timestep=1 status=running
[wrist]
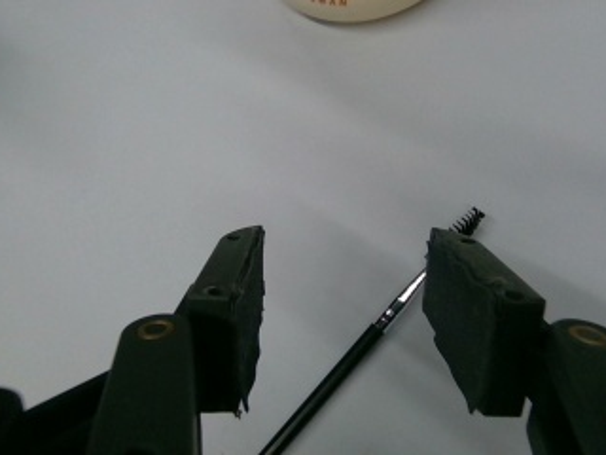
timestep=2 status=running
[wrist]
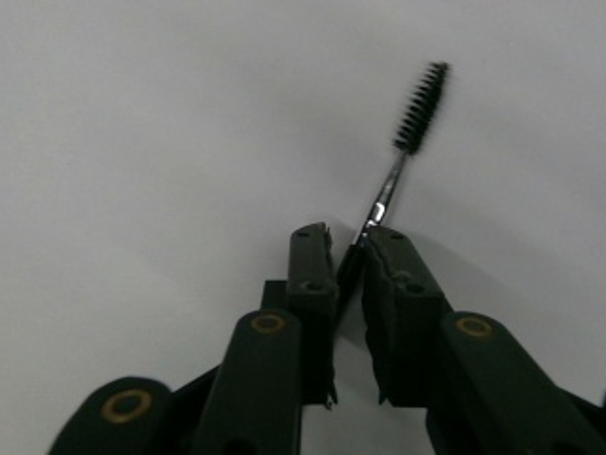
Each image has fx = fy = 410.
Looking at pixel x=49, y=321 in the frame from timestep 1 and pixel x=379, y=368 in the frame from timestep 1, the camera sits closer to pixel x=379, y=368 in the frame from timestep 1.
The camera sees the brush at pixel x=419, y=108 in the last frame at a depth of 4.6 in.
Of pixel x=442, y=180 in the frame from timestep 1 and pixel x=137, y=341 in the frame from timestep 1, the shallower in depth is pixel x=137, y=341 in the frame from timestep 1.
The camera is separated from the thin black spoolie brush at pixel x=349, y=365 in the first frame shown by 5.8 in.
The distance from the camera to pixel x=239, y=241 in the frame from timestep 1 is 3.8 in.
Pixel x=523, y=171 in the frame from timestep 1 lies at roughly 6.1 in from the camera.
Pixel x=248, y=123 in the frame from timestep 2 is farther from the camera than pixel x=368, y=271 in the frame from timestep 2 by 1.2 in.
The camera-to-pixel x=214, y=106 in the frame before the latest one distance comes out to 8.1 in.
